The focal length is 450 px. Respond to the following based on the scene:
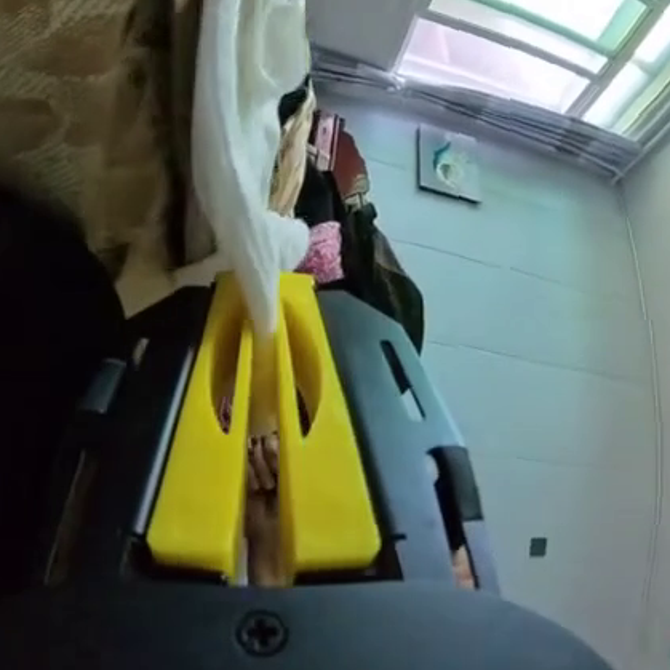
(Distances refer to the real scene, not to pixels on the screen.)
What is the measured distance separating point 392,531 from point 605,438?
3.168m

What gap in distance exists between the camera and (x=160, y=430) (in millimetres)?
76

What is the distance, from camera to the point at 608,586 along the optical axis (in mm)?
2377

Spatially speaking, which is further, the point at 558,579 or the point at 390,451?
the point at 558,579

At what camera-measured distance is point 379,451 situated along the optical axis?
0.264 feet

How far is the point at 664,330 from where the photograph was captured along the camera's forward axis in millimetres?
2805

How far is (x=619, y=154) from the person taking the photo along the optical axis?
3075 mm

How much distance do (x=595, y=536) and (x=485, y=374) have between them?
4.189 feet

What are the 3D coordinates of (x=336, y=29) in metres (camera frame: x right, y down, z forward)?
(0.069, -1.885, 2.423)

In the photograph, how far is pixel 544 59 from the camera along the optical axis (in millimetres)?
2575

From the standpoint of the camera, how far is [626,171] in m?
3.207

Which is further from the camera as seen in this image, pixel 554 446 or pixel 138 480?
pixel 554 446

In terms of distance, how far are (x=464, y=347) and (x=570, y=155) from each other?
1.902 metres

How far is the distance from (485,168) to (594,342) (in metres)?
1.405

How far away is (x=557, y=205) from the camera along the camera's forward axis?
307.9 cm

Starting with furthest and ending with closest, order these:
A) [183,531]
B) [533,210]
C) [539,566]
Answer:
[533,210] > [539,566] > [183,531]

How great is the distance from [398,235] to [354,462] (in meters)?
2.686

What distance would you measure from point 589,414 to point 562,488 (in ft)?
1.649

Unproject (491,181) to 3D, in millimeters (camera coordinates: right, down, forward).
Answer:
(1127, -1044, 2992)

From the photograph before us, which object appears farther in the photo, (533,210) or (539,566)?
(533,210)

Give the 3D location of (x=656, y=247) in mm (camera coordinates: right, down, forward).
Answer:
(2435, -578, 2922)

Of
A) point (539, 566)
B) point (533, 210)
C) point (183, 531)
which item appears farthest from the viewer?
point (533, 210)

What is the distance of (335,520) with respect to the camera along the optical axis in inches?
2.77
